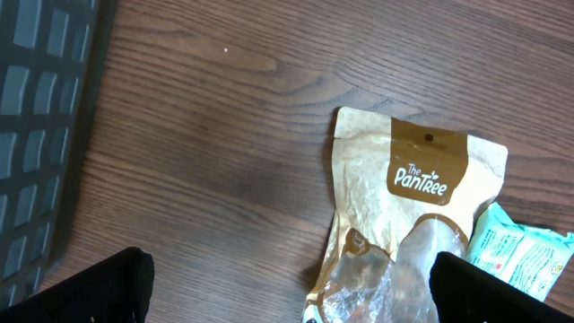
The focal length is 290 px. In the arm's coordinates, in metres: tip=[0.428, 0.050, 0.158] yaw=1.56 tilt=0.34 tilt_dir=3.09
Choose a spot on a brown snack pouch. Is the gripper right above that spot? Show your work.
Brown snack pouch: at (419, 174)
Spot straight below the gripper: (285, 179)
Gap right in the picture ≈ 0.105 m
Gap up in the picture ≈ 0.009 m
Picture right, in the arm's axes = (cos(yaw), sin(yaw)) = (cos(1.56), sin(1.56)) = (0.011, 1.000)
Picture up, in the arm's axes = (-sin(yaw), cos(yaw)) = (-1.000, 0.011)
Move = gap right · picture right + gap up · picture up = 0.105 · (0.011, 1.000) + 0.009 · (-1.000, 0.011) = (-0.008, 0.105) m
New position = tip + move = (0.428, 0.050) + (-0.008, 0.105) = (0.420, 0.155) m
Distance to move = √((-0.008)² + 0.105²) = 0.105 m
Lined up (within 0.02 m)? 0.105 ≥ 0.02, so no
